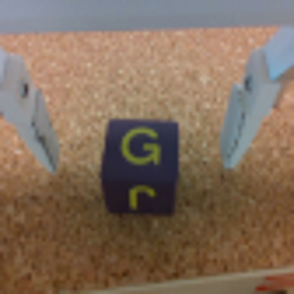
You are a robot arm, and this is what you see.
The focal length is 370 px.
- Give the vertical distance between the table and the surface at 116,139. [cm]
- It's 4.5 centimeters up.
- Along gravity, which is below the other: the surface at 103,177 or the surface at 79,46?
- The surface at 79,46 is lower.
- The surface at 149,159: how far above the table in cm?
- Its height is 4.4 centimeters.
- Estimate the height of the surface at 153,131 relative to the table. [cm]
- It's 4.5 centimeters up.
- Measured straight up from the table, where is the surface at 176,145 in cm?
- It's 4.4 centimeters up.
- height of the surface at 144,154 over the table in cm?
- It's 4.4 centimeters up.
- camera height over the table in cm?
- It's 17.5 centimeters up.
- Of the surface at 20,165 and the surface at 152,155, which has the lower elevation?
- The surface at 20,165 is lower.
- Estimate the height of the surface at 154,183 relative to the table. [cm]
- Its height is 3.9 centimeters.
